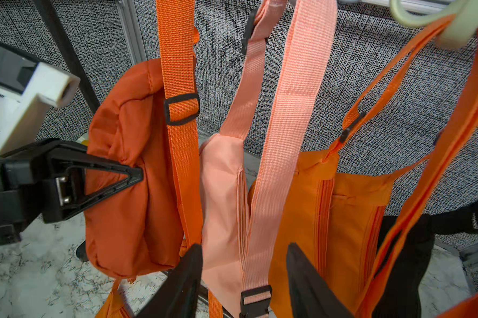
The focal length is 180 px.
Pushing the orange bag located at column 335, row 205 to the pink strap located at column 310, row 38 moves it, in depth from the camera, closer
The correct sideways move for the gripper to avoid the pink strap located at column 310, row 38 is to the left.
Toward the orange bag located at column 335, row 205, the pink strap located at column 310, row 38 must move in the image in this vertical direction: down.
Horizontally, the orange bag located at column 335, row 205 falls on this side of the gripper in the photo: right
